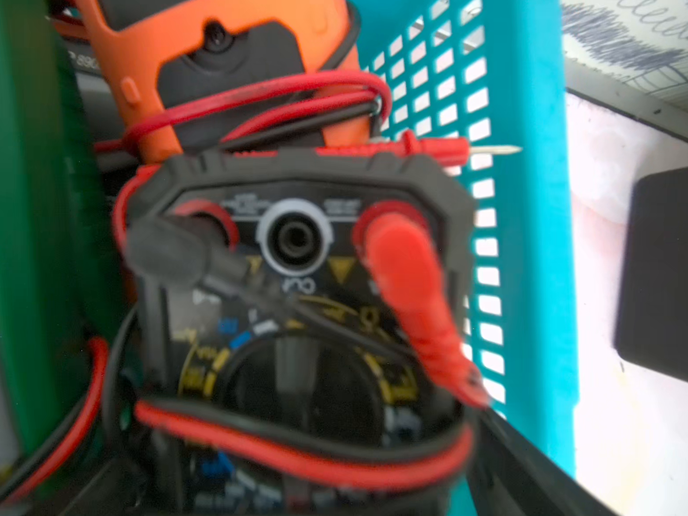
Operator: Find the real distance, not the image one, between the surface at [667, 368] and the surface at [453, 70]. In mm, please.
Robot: 259 mm
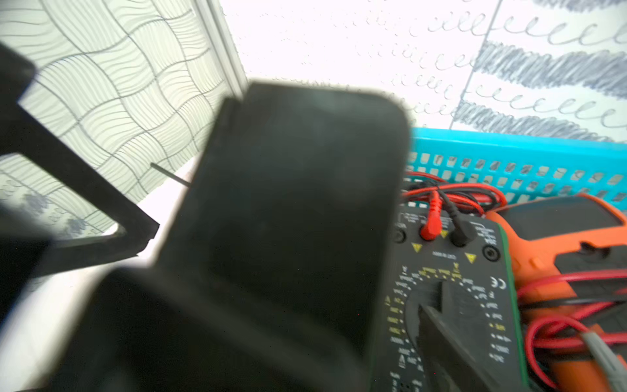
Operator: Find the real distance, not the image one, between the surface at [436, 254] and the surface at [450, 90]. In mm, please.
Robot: 195 mm
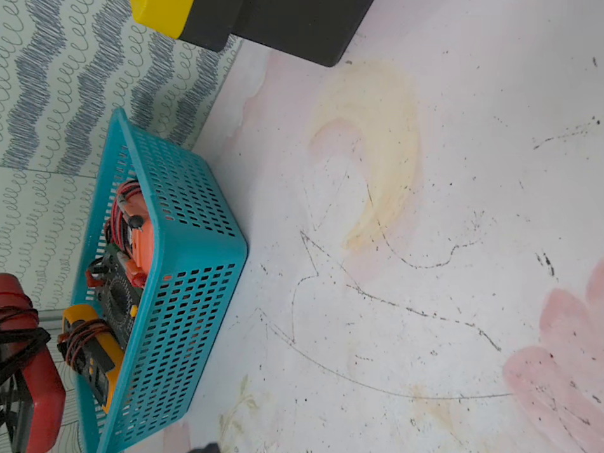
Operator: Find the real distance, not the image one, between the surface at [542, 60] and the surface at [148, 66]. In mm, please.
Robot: 517 mm
